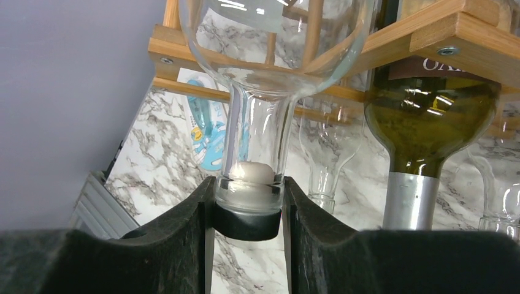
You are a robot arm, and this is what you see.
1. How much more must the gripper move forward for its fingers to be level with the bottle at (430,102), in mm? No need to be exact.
37 mm
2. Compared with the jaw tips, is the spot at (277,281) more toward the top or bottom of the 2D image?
bottom
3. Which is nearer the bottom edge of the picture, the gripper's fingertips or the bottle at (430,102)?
the gripper's fingertips
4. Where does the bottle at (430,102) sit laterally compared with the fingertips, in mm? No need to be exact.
103 mm to the right
